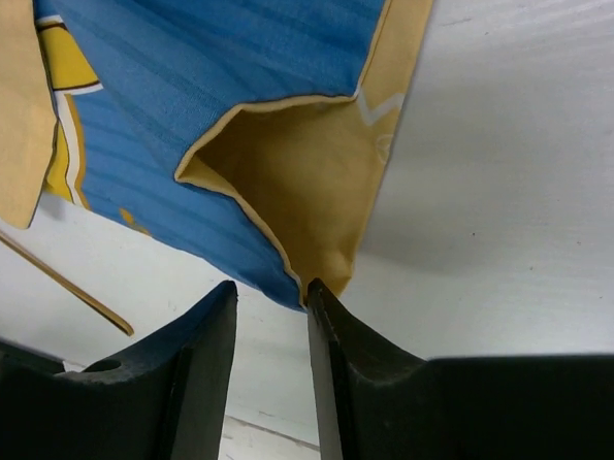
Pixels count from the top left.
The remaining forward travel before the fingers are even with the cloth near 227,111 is 0.8 cm.
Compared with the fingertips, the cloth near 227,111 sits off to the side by 0.9 cm to the left.
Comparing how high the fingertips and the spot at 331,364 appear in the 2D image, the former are higher.
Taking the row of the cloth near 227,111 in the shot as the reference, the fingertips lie below it.
